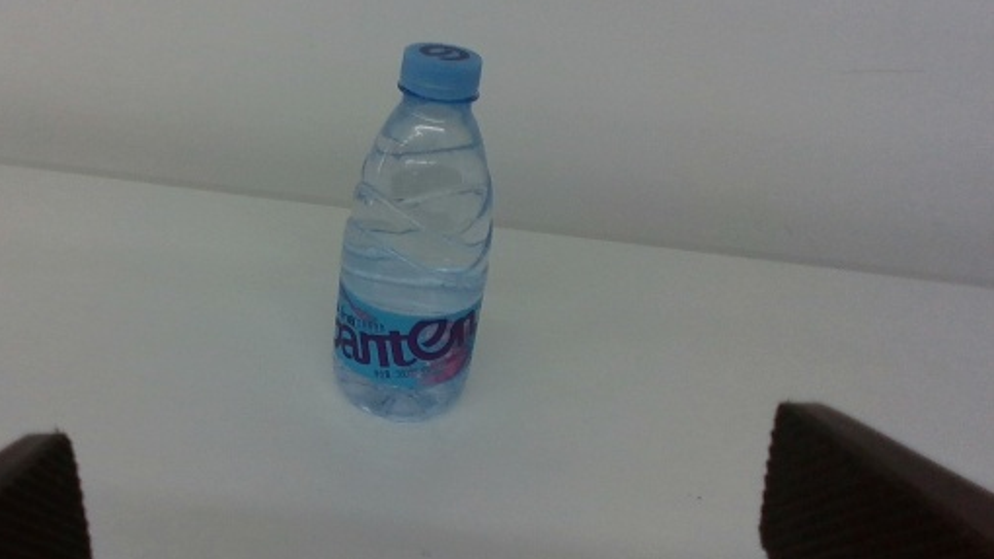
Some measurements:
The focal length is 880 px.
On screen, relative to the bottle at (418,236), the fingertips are lower.
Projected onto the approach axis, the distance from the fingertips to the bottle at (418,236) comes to 229 mm.
